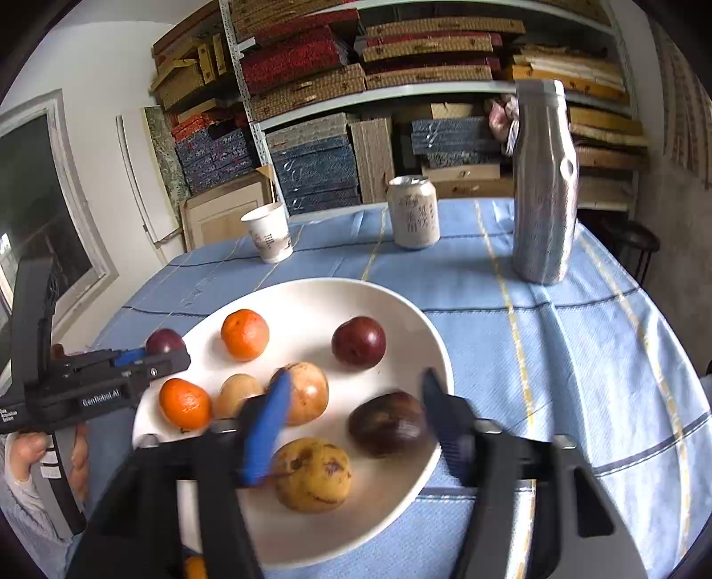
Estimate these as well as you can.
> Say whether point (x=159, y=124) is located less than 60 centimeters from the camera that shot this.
no
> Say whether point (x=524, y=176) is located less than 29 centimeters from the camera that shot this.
yes
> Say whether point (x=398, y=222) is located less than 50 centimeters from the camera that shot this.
yes
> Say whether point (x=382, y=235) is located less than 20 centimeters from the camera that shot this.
no
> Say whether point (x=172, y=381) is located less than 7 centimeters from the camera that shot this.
no
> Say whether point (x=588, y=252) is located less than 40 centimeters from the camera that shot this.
yes
